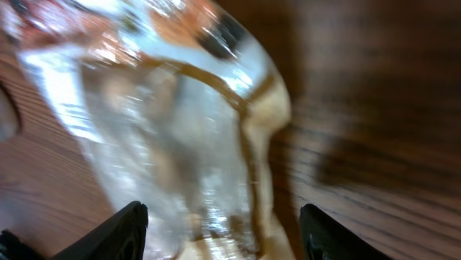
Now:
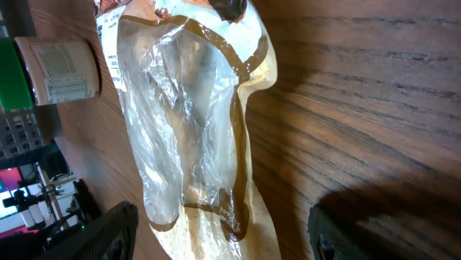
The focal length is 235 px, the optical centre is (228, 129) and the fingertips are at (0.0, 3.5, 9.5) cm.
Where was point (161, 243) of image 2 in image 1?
out of view
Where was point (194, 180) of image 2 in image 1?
[198, 213]
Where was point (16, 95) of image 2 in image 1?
out of view
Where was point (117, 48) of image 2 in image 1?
[84, 97]
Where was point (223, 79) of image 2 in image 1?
[221, 117]
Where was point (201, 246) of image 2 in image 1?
out of view
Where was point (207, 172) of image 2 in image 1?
[212, 202]
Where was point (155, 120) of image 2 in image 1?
[143, 166]
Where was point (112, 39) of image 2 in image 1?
[66, 84]
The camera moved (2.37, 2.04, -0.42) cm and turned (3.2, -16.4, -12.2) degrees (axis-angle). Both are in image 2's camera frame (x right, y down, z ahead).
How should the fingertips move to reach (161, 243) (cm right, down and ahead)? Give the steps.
Same point in image 1: out of view, so can't triangulate
Depth ~ 14.8 cm
Right of the camera = (x - centre x) * depth / focal length = (161 - 228) * 14.8 / 235 = -4.2 cm
Down from the camera = (y - centre y) * depth / focal length = (243 - 129) * 14.8 / 235 = 7.2 cm
Offset = (right, down, depth) - fingertips = (-4.2, 7.2, 14.8) - (0.0, 3.5, 9.5) = (-4.2, 3.7, 5.3) cm
Between the fingers? no
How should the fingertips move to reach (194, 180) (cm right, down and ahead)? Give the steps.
Same point in image 1: (198, 213)
Lens distortion: small
Corrected for the turn = (198, 213) rotated by (-3.2, 16.4, 12.2) degrees = (246, 226)
Shift in x = 246 - 194 = 52 px
Pixels from centre = 246 - 228 = 18 px
Depth = (focal length * move right - pixels from centre * move ahead) / shift = (235 * 2.37 - 18 * (-0.42)) / 52 = (556.95 - (-7.56)) / 52 = 564.51 / 52 = 10.9 cm
Right of the camera = (x - centre x) * depth / focal length = (194 - 228) * 10.9 / 235 = -1.6 cm
Down from the camera = (y - centre y) * depth / focal length = (180 - 129) * 10.9 / 235 = 2.4 cm
Offset = (right, down, depth) - fingertips = (-1.6, 2.4, 10.9) - (0.0, 3.5, 9.5) = (-1.6, -1.1, 1.4) cm
Between the fingers? no
